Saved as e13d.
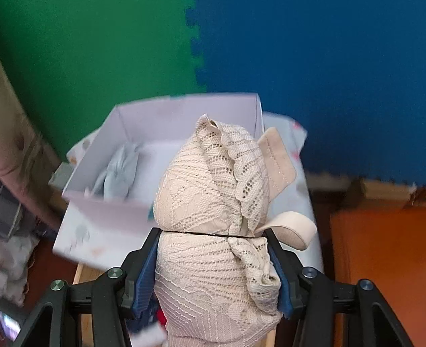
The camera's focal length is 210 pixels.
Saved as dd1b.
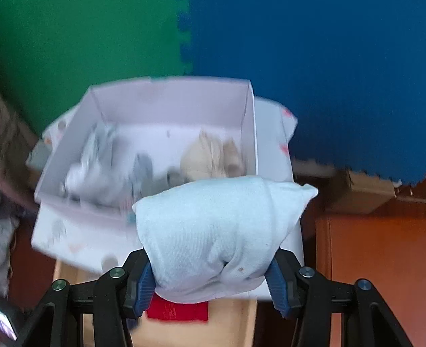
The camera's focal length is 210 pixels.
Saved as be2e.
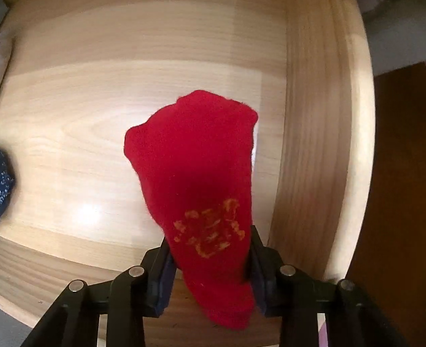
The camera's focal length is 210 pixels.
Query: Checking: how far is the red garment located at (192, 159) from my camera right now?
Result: 7.0 centimeters
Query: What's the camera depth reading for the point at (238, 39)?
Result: 11.5 centimeters
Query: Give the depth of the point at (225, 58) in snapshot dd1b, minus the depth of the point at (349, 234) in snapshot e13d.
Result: 15.1 centimeters
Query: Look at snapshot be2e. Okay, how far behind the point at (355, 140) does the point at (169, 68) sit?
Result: 5.2 centimeters
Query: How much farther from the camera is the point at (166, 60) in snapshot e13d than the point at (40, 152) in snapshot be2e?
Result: 32.1 centimeters
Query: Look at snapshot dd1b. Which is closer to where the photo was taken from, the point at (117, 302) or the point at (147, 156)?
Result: The point at (117, 302)
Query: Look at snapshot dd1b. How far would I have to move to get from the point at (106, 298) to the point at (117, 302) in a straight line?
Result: 0.5 centimeters
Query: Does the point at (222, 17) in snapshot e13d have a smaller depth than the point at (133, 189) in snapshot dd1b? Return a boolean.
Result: False
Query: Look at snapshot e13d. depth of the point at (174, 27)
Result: 36.6 centimeters
